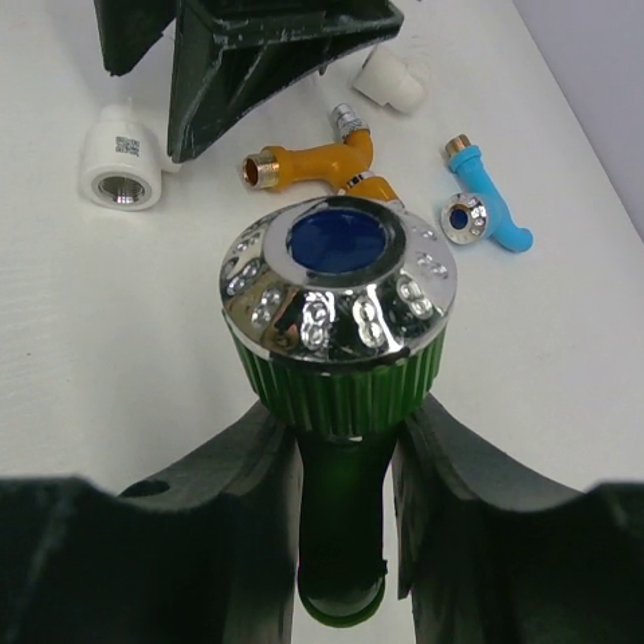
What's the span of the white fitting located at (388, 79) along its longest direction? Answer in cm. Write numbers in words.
Five centimetres
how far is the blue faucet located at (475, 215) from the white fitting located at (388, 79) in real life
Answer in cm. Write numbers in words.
Thirteen centimetres
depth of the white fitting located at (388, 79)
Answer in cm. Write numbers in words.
Forty centimetres
